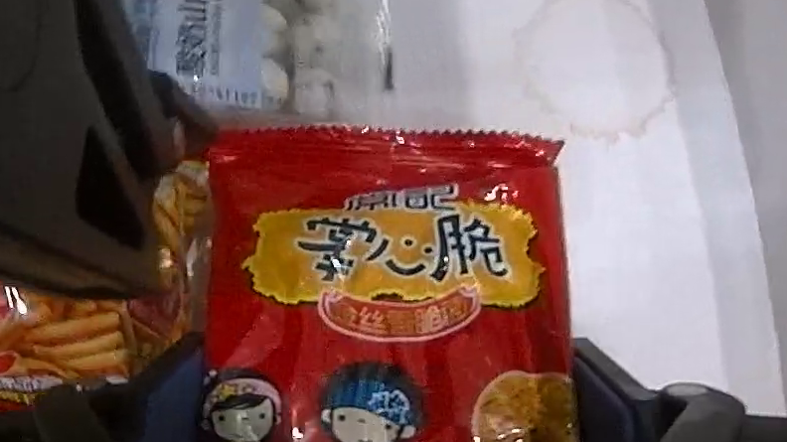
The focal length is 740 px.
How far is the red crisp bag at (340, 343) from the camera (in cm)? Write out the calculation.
True size ≈ 6.4 cm
Opposite edges: (206, 343), (569, 343)
Size in the image = 569 - 206 = 363 px
Depth = focal length · true size / size in the image = 740 · 6.4 / 363 = 13.0 cm
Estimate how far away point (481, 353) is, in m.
0.126
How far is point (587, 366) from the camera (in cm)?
12.0
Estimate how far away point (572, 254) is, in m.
0.220
